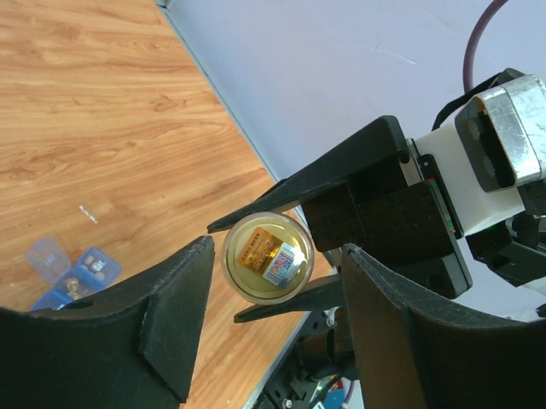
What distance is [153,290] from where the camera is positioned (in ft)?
0.28

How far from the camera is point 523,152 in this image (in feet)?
0.42

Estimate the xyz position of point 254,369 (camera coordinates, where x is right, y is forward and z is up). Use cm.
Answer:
(-3.1, 44.2, -21.6)

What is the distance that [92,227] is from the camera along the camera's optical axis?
373 mm

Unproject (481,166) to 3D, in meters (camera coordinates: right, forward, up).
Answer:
(0.096, 0.156, 0.019)

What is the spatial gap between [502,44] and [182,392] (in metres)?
0.65

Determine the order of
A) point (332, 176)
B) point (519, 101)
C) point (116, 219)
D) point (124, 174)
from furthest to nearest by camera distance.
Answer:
point (124, 174) > point (116, 219) > point (332, 176) > point (519, 101)

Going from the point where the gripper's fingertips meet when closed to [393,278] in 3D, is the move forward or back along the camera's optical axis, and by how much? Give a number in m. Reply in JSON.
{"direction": "back", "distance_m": 0.048}

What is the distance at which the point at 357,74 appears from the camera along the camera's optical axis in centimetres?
64.1

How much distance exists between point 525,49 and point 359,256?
584 millimetres

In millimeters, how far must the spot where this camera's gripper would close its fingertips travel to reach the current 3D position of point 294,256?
9

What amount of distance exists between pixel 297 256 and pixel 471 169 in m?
0.10

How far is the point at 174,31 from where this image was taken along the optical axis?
2.259 ft

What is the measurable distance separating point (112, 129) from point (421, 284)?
1.447 ft

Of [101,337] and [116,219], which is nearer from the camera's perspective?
[101,337]

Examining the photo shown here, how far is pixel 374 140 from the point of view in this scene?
0.17m

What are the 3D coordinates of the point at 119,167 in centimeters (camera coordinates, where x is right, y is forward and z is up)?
(-21.0, 43.6, 5.3)

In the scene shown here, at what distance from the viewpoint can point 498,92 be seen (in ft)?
0.44

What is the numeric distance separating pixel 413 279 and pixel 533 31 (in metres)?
0.55

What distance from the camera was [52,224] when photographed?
1.129 feet

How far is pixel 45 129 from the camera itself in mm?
387

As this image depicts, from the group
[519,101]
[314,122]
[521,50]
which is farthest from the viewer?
[314,122]

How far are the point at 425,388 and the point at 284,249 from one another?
8.6 cm

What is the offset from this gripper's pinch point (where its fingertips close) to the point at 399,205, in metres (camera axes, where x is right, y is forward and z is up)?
(0.069, 0.037, 0.019)

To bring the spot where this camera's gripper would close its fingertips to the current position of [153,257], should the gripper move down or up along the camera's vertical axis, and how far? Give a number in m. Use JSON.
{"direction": "down", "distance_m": 0.044}

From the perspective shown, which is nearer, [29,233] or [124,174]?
[29,233]
